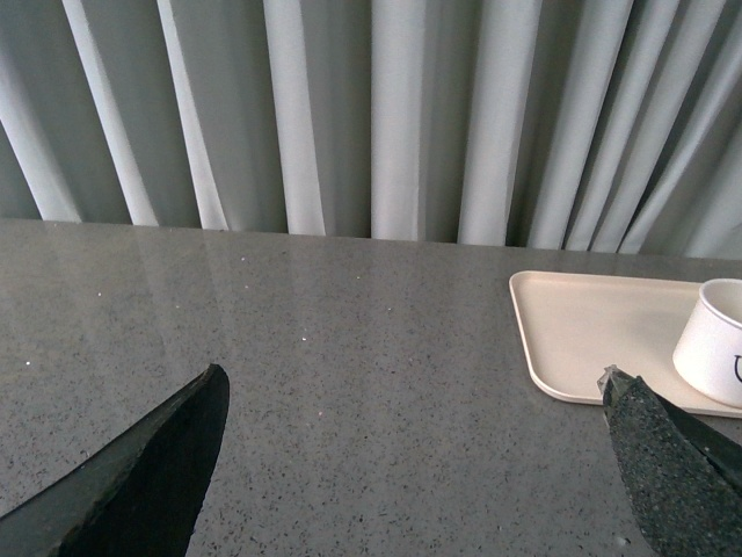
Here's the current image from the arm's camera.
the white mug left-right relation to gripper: Right
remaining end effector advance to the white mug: 9.2 inches
